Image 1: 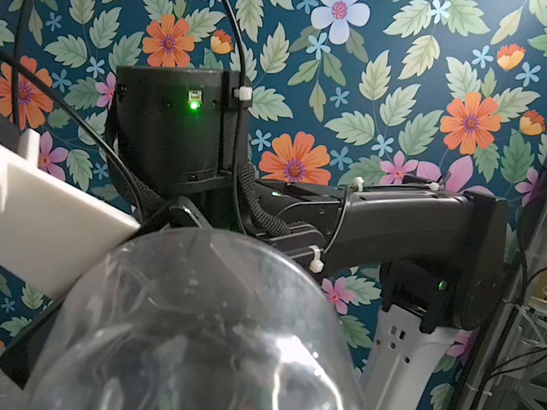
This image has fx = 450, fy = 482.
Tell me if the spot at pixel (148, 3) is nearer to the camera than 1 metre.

yes

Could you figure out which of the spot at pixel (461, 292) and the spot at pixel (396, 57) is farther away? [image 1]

the spot at pixel (396, 57)

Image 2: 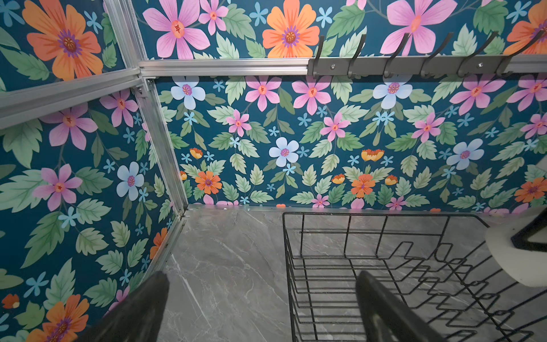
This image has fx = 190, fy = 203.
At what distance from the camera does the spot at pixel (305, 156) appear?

0.559 metres

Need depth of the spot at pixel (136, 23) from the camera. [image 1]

0.767 metres

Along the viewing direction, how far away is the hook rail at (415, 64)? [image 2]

0.401 metres

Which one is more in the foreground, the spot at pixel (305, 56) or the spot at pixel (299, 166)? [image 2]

the spot at pixel (305, 56)

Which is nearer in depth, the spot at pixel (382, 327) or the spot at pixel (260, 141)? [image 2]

the spot at pixel (382, 327)

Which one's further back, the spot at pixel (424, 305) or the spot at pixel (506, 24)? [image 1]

the spot at pixel (506, 24)

